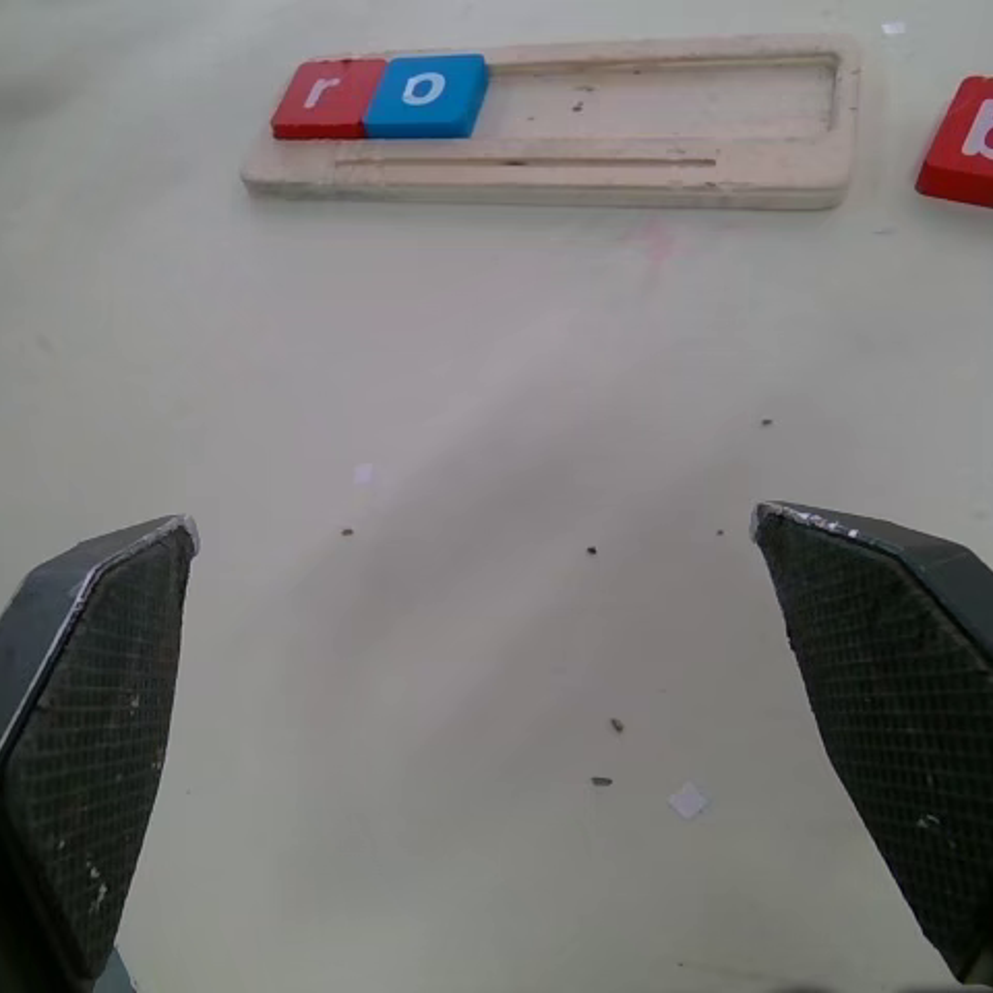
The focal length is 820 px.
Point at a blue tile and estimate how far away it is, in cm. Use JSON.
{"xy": [429, 94], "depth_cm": 23.9}
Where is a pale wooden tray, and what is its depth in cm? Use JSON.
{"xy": [681, 123], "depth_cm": 22.0}
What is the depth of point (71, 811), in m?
0.065
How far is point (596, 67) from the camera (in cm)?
23.9
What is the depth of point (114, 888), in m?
0.071
